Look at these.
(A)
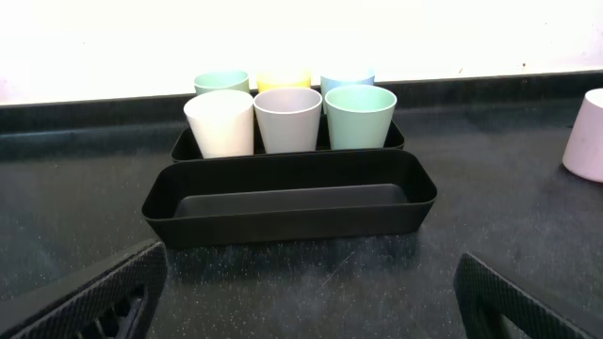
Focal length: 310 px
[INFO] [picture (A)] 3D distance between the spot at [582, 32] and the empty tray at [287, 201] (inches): 22.8
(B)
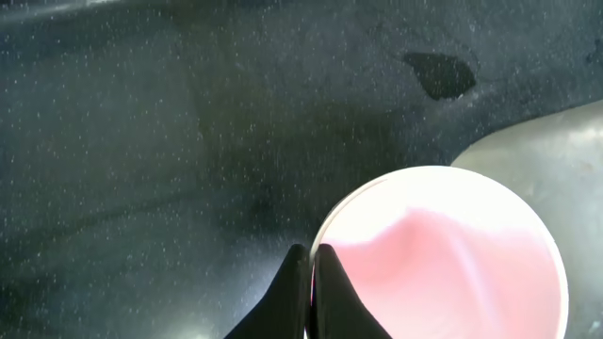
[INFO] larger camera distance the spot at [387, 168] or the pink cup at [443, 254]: spot at [387, 168]
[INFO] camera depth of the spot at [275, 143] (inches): 6.8
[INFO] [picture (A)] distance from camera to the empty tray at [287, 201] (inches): 13.1
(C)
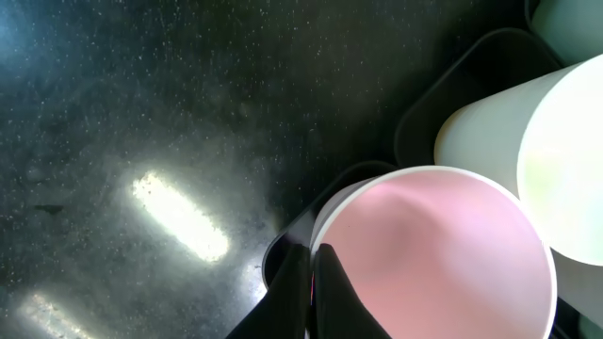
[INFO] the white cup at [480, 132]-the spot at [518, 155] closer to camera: spot at [518, 155]
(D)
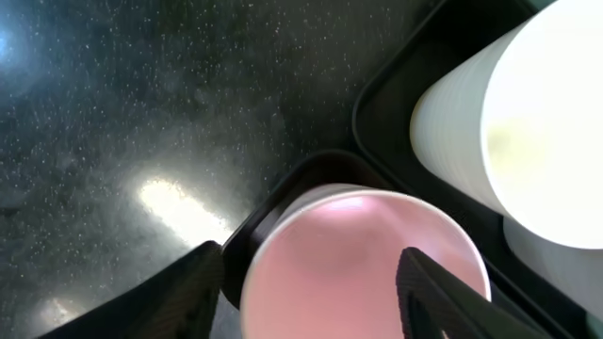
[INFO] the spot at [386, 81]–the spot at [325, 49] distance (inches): 1.5
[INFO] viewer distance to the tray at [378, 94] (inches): 6.7
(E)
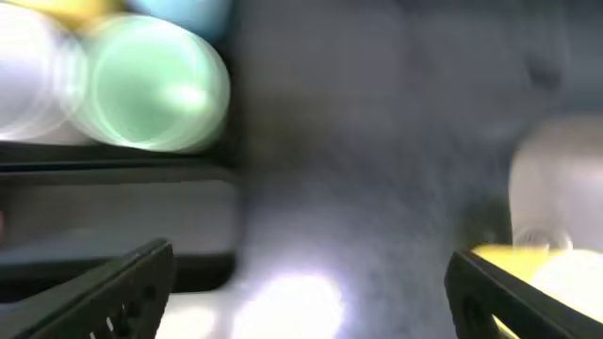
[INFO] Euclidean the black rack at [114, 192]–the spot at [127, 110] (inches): 3.6
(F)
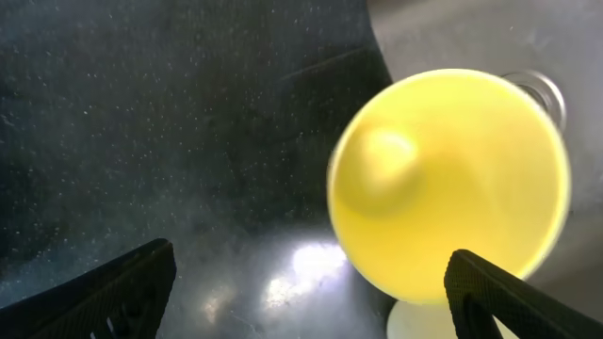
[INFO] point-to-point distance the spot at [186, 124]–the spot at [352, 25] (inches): 4.5
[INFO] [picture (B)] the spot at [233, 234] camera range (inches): 6.6
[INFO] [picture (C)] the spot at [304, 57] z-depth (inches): 7.3
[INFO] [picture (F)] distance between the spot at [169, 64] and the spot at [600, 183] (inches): 10.8
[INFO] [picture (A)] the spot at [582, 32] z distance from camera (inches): 19.9
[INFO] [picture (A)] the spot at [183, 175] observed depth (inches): 12.8
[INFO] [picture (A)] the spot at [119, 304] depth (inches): 3.0
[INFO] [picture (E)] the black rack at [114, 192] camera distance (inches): 9.5
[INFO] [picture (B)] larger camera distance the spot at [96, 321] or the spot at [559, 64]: spot at [559, 64]
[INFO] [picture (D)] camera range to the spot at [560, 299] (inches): 7.1
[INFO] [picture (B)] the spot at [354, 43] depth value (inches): 7.3
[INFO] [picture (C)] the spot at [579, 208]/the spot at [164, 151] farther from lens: spot at [164, 151]
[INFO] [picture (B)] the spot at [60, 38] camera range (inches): 6.6
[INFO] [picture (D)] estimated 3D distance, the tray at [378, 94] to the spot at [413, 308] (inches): 4.7
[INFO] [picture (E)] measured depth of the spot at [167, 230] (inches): 9.6
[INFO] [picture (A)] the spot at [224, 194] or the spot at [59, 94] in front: spot at [224, 194]
